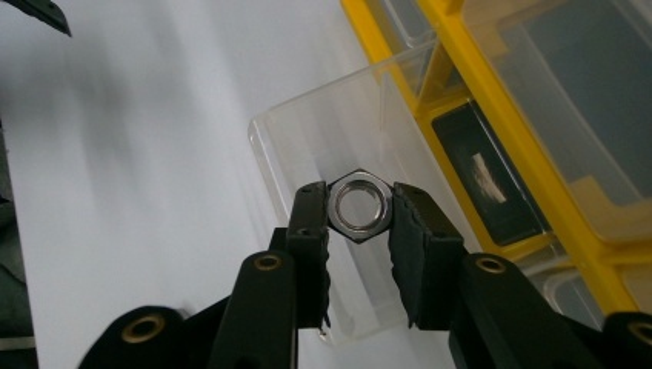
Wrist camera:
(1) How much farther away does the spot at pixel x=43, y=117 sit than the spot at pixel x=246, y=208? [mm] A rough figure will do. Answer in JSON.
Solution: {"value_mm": 45}
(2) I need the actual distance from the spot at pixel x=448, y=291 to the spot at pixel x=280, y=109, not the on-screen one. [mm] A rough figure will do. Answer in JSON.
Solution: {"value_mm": 130}
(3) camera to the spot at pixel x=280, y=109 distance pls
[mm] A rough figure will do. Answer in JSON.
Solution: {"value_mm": 175}
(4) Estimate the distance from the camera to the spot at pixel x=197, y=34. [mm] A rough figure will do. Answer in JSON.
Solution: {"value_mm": 319}
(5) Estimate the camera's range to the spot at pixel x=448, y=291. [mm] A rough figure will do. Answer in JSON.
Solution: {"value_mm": 73}
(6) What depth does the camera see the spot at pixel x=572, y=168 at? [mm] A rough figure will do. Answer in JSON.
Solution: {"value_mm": 127}
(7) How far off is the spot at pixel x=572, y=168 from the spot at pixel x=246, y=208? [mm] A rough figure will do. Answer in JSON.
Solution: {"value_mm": 213}
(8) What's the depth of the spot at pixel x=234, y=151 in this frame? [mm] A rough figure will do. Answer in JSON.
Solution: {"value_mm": 282}
